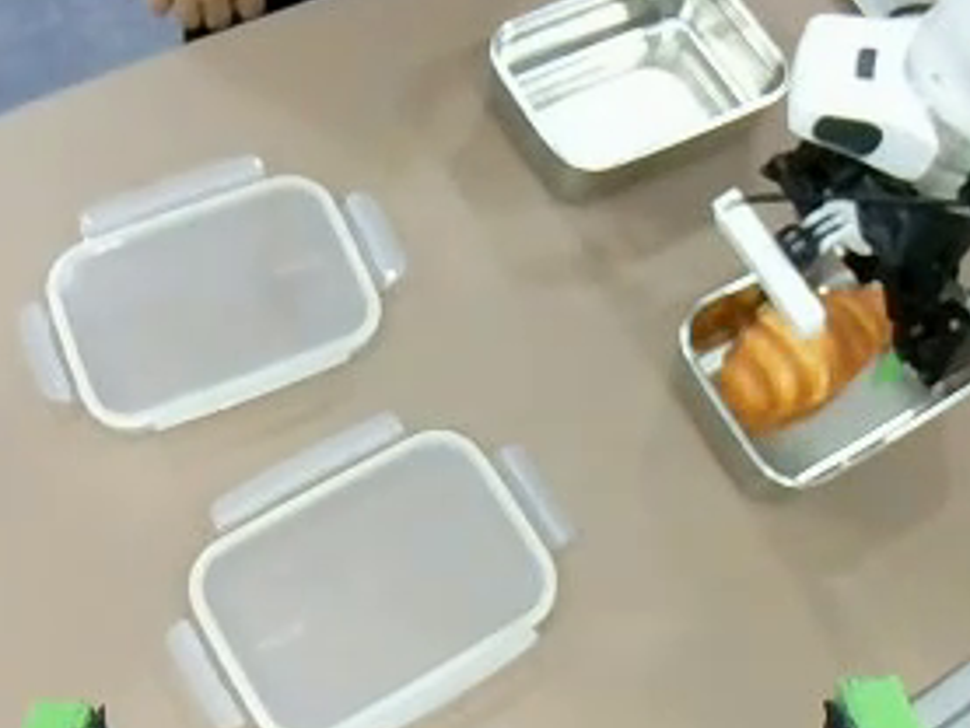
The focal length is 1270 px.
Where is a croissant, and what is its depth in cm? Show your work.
Position in the image: (775, 379)
Opposite edges: (766, 306), (839, 391)
Span in the image = sqrt((839 - 766)^2 + (391 - 306)^2) = 112 px
Actual span ≈ 6.8 cm
Distance from the camera = focal length * actual span / span in the image = 1270 * 6.8 / 112 = 77.1 cm
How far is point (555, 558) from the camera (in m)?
0.72
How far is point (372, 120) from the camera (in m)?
0.83
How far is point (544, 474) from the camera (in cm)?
74.1
